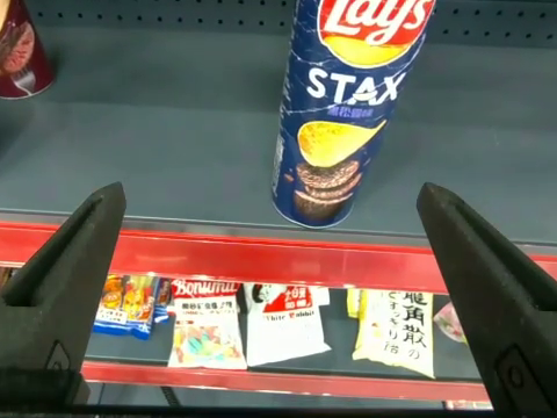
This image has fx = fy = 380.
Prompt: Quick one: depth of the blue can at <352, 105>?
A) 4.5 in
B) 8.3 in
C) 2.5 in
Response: B)

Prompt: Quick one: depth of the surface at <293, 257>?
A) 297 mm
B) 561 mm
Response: A)

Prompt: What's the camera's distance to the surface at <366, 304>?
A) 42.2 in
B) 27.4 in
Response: B)

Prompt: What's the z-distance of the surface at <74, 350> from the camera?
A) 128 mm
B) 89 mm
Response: B)

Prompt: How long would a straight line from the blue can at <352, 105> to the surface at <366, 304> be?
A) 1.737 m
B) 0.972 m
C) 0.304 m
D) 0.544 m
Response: D)

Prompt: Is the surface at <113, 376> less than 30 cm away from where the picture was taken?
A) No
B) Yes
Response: A)

